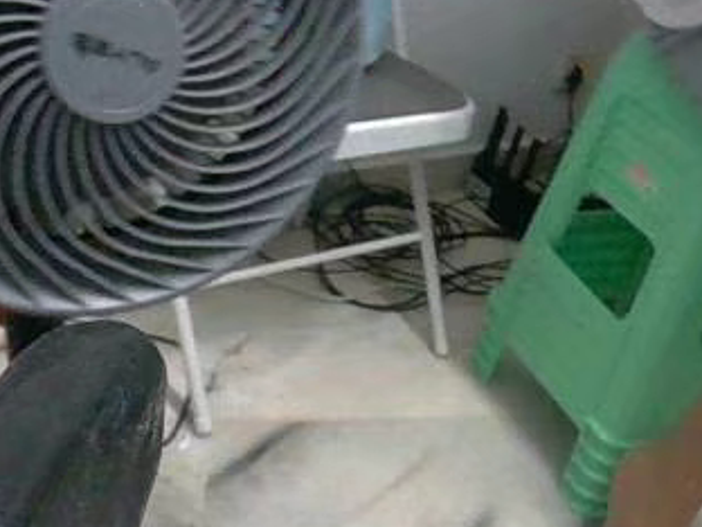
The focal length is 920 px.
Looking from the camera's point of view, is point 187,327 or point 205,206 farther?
point 187,327

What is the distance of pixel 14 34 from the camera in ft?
1.257

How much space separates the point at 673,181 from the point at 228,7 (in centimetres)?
67.9

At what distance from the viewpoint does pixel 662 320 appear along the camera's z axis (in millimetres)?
981

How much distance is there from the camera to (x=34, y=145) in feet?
1.348

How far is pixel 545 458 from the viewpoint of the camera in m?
1.189

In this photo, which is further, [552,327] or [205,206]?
[552,327]

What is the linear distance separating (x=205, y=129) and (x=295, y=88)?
0.050 m

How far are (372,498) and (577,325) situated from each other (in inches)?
12.77

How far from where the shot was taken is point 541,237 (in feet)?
3.783

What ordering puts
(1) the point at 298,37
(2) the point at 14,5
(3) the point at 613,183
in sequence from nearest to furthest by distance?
(2) the point at 14,5, (1) the point at 298,37, (3) the point at 613,183

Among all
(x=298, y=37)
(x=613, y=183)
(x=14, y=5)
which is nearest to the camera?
(x=14, y=5)

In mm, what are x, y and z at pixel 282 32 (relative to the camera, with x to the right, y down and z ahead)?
(-32, -108, 445)

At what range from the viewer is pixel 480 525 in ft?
3.518

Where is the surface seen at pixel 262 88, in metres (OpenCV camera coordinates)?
(-0.042, -0.083, 0.452)

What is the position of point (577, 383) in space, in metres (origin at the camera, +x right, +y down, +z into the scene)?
(0.277, 0.149, 1.098)

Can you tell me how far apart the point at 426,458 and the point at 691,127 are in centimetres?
51.2

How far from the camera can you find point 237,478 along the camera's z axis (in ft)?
3.517

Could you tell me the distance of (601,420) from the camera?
105.6cm

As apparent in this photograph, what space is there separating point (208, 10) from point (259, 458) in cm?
77.1

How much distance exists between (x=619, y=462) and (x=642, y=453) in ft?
0.319

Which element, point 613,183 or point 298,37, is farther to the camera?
point 613,183

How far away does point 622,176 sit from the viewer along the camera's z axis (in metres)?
1.040
